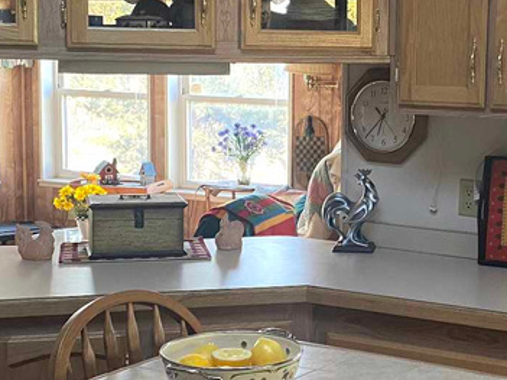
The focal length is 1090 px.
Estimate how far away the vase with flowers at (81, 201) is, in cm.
489.6
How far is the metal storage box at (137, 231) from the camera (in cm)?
335.9
